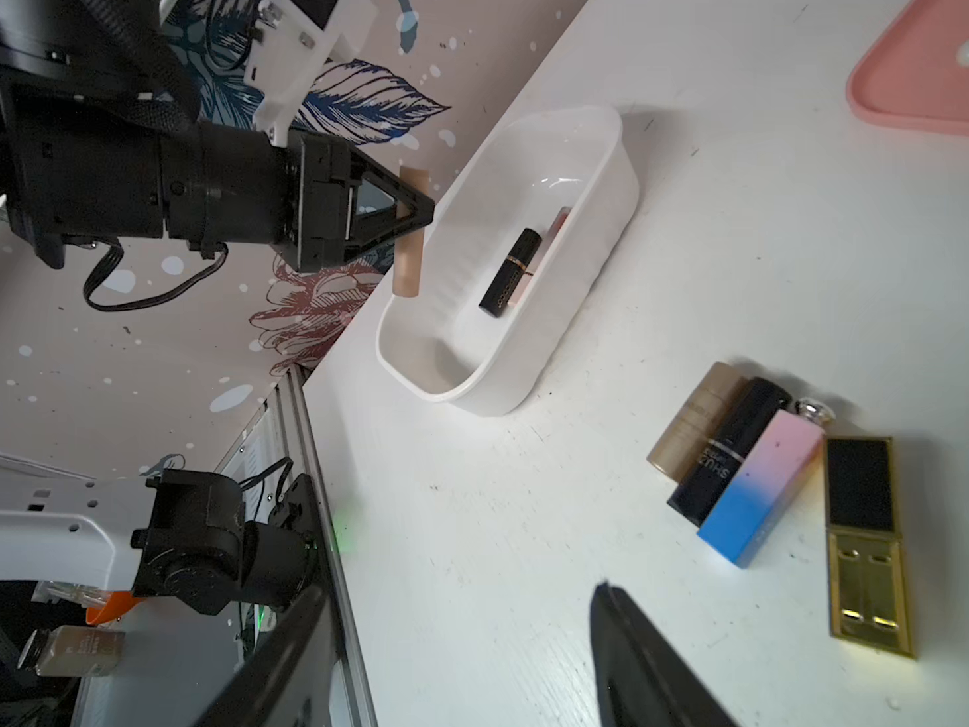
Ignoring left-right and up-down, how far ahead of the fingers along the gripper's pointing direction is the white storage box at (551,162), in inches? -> 15.2
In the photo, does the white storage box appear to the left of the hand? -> no
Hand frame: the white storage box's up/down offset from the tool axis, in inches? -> up 2.0
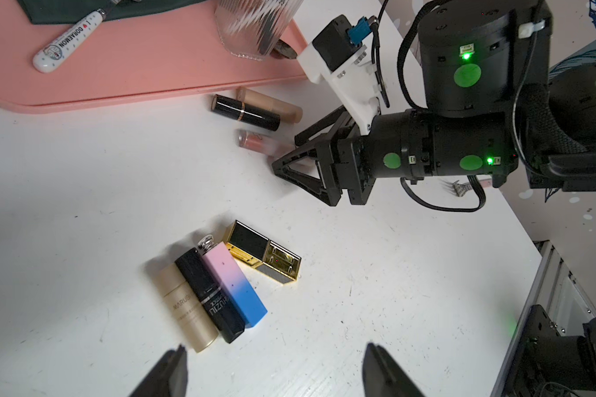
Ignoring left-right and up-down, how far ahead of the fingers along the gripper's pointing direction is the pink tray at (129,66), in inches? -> 10.0
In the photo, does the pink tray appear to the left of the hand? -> yes
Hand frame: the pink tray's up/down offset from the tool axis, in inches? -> up 2.2
